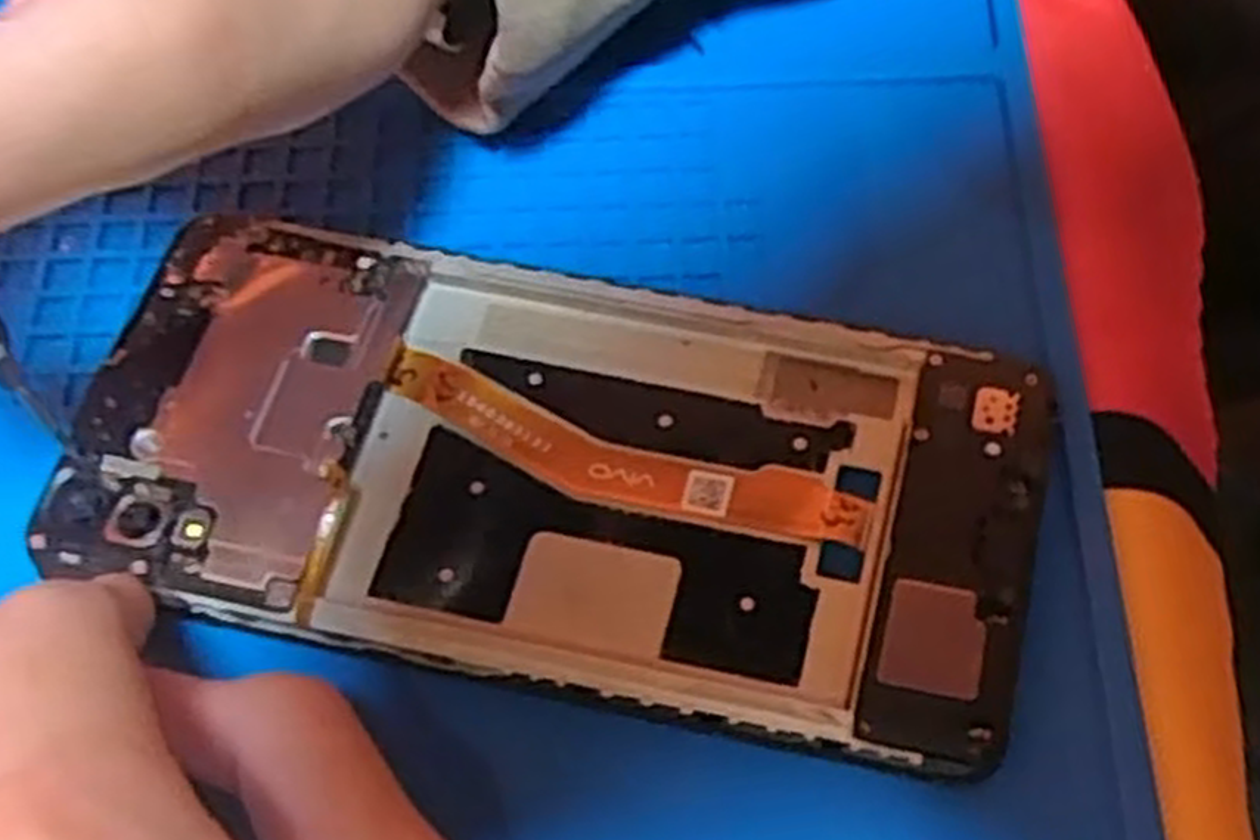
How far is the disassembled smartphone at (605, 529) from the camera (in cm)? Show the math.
Edge pixels: (80, 403), (1029, 574)
Real size parallel to the image plane ≈ 15.1 cm
Apparent size = √((1029 - 80)² + (574 - 403)²) = 964 px
Focal length ≈ 1190 px
Depth = focal length · real size / apparent size = 1190 · 15.1 / 964 = 18.6 cm
